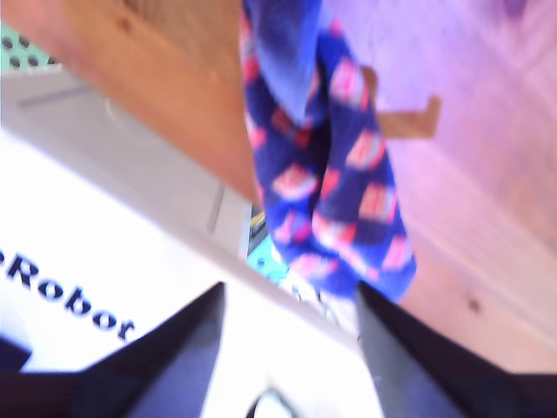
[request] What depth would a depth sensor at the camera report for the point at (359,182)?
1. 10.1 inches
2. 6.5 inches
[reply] 2. 6.5 inches
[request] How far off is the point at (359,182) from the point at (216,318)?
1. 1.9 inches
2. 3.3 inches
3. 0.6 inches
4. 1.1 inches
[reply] 2. 3.3 inches
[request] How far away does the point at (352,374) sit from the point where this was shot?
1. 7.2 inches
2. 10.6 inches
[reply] 2. 10.6 inches
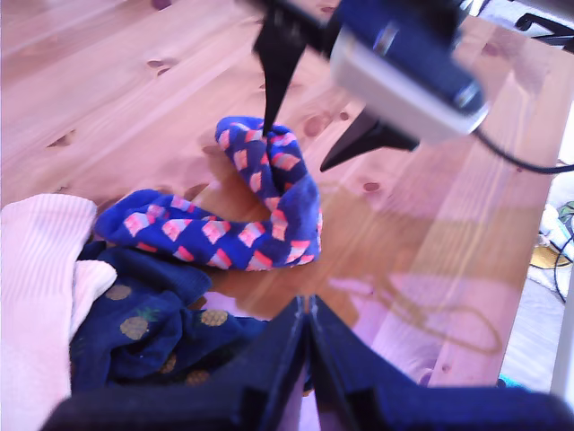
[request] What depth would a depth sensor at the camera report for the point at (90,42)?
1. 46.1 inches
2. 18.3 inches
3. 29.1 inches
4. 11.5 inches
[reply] 2. 18.3 inches
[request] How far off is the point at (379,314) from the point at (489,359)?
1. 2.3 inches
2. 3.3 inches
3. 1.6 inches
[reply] 2. 3.3 inches
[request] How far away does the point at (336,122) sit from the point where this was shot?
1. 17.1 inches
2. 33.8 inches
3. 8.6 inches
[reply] 1. 17.1 inches
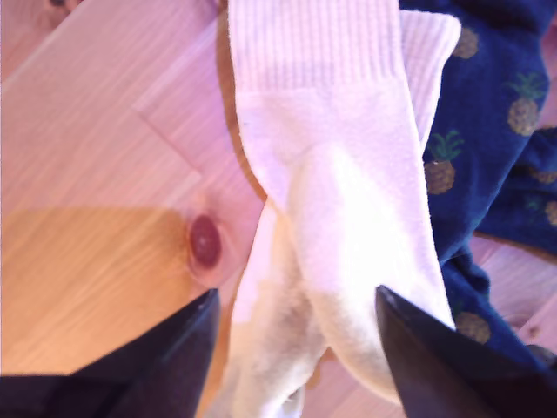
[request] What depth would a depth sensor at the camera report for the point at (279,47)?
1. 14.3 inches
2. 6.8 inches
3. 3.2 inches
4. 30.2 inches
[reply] 2. 6.8 inches
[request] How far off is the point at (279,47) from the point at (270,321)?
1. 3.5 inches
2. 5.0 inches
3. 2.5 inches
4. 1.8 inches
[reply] 2. 5.0 inches
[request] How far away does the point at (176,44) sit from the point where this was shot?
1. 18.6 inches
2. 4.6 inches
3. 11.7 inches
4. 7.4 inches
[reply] 4. 7.4 inches
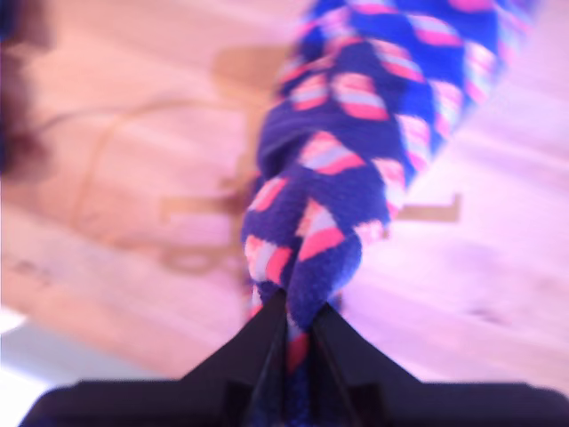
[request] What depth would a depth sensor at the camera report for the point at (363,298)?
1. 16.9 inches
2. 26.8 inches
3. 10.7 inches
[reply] 3. 10.7 inches
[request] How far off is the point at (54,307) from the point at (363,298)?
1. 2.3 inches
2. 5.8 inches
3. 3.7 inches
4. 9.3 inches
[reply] 4. 9.3 inches
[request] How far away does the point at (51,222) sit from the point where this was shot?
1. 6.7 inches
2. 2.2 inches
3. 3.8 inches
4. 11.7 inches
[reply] 4. 11.7 inches
